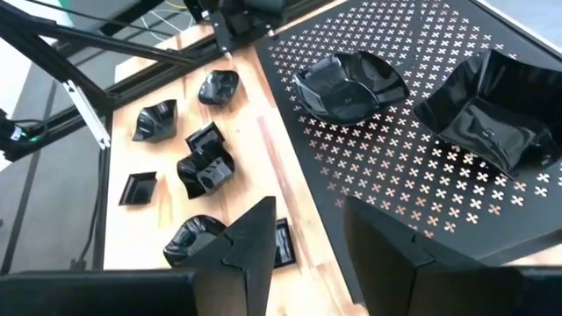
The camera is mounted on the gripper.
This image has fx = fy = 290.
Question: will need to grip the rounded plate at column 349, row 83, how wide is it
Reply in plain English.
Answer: In reality, the rounded plate at column 349, row 83 is 8.4 cm wide.

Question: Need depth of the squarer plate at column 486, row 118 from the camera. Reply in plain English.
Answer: The distance between the lens and the squarer plate at column 486, row 118 is 22.4 cm.

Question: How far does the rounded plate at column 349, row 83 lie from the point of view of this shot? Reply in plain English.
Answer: From the lens, the rounded plate at column 349, row 83 is about 25.2 cm away.

